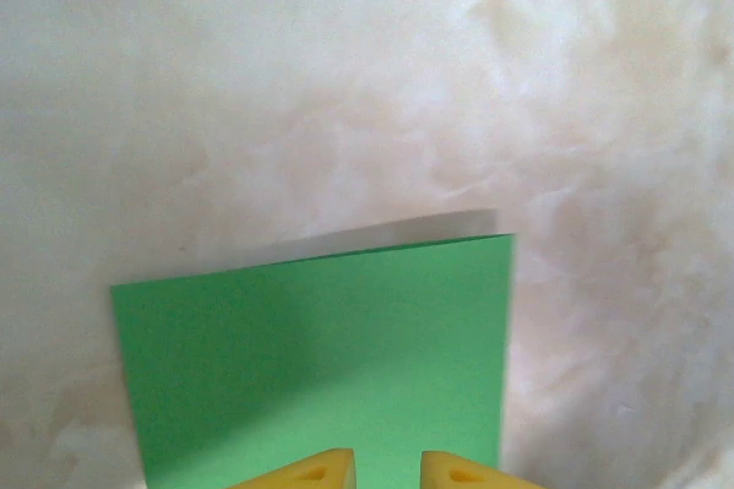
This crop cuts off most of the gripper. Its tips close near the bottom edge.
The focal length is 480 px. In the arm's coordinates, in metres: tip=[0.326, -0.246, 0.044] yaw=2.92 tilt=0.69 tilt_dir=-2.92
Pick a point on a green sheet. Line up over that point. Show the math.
Green sheet: at (265, 367)
Going straight down, the gripper lands at: (321, 426)
Gap right in the image ~ -0.014 m
Gap up in the image ~ 0.017 m
Image right, in the arm's axes = (cos(yaw), sin(yaw)) = (cos(2.92), sin(2.92)) = (-0.976, 0.220)
Image up, in the arm's axes = (-sin(yaw), cos(yaw)) = (-0.220, -0.976)
Move = gap right * image right + gap up * image up = -0.014 * (-0.976, 0.220) + 0.017 * (-0.220, -0.976) = (0.010, -0.020) m
New position = tip + move = (0.326, -0.246) + (0.010, -0.020) = (0.336, -0.266) m
Distance to move = sqrt(0.010**2 + (-0.020)**2) = 0.022 m
Lined up before the move (within 0.02 m)? 0.022 >= 0.02, so no
